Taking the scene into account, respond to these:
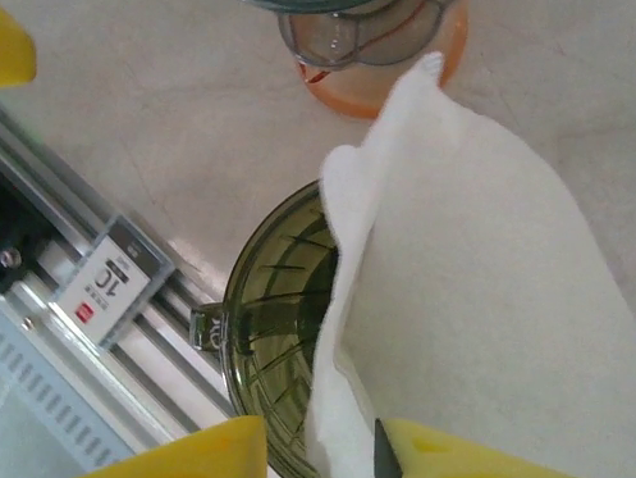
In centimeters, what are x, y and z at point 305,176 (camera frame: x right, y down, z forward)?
(-0.8, -4.0, 32.6)

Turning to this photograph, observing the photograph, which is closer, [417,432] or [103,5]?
[417,432]

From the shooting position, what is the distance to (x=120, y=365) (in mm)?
355

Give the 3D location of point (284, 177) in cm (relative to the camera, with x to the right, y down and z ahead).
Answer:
(-2.2, -4.0, 32.9)

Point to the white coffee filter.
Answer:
(486, 328)

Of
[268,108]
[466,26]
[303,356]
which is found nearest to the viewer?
[303,356]

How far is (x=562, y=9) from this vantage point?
29.3cm

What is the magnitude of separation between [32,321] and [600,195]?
39.3 centimetres

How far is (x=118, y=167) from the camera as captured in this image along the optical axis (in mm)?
355

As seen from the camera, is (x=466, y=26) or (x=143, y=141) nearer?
(x=466, y=26)

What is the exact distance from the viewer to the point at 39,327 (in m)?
0.37

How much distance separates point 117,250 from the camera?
343 mm

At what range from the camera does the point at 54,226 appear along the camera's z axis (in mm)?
366

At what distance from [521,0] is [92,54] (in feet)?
0.94

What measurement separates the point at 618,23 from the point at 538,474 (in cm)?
30.2

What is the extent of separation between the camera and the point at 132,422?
35.2 cm

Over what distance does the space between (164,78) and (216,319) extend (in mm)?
238

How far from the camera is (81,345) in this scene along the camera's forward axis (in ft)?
1.19
